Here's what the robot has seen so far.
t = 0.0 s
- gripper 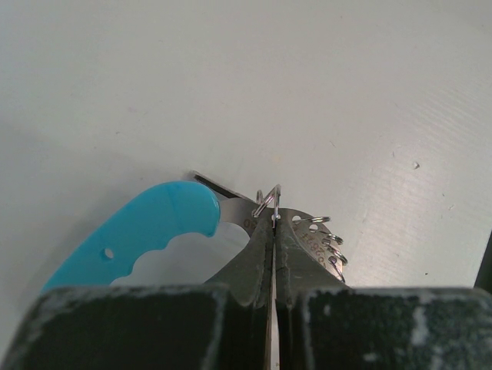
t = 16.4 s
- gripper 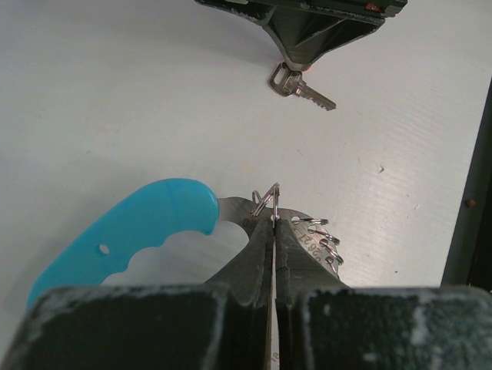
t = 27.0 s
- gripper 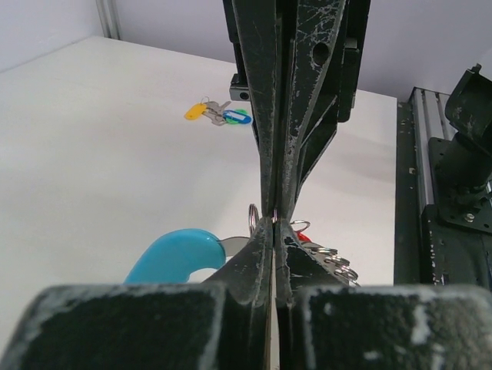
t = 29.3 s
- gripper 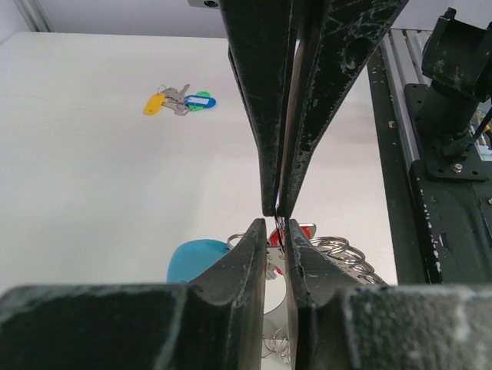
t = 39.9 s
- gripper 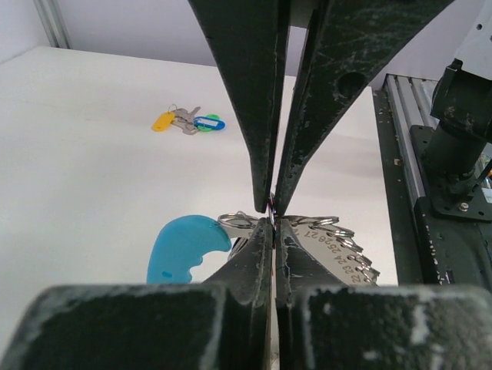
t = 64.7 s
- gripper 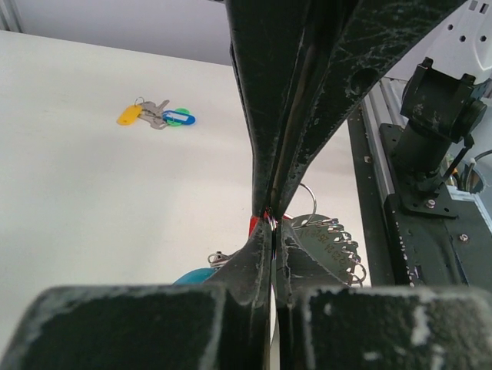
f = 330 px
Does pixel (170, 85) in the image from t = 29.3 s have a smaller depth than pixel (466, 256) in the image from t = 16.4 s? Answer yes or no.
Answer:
no
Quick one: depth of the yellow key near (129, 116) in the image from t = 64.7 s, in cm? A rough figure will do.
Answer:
50cm
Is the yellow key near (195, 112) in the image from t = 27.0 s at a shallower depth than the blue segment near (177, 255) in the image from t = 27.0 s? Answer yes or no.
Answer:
no
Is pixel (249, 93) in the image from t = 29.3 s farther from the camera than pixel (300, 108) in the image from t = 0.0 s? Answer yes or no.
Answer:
no
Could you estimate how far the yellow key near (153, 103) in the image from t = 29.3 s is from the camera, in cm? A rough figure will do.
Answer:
52cm
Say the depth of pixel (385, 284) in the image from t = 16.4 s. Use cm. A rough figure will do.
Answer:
22cm
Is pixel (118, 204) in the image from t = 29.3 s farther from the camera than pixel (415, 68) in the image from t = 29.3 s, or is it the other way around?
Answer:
pixel (415, 68) in the image from t = 29.3 s
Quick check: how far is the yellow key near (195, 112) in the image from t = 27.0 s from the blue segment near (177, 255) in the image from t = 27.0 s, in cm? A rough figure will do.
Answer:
42cm
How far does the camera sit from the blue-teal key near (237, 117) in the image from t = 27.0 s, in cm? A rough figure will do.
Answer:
55cm
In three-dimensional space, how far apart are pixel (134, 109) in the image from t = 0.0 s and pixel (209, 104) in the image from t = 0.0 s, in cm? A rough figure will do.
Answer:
5cm
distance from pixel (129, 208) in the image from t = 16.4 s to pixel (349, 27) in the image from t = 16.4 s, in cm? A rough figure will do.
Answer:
15cm
